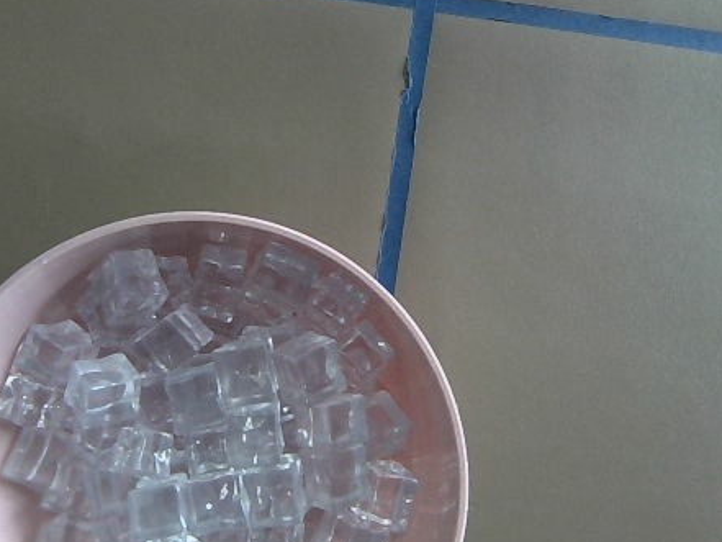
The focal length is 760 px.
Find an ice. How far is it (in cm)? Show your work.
Position in the image: (387, 503)
Edge pixels: (377, 523), (400, 463)
Size in the image = √((400 - 377)² + (523 - 463)²) = 64 px
Real size ≈ 2.7 cm
Distance from the camera = focal length × real size / size in the image = 760 × 2.7 / 64 = 32.1 cm
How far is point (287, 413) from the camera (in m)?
0.316
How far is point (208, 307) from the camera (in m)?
0.327
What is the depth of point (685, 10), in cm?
37.7
